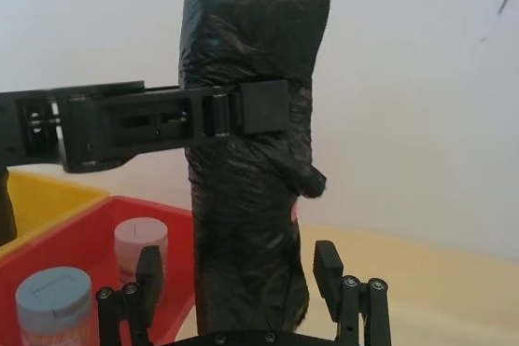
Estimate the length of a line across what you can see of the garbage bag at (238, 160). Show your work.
Physical size ≈ 5.0 cm
Endpoints: (187, 159), (311, 162)
Size in pixels = √((311 − 187)² + (162 − 159)²) = 124 px
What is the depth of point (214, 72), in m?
0.135
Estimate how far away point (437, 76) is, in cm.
36.8
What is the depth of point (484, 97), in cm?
36.0
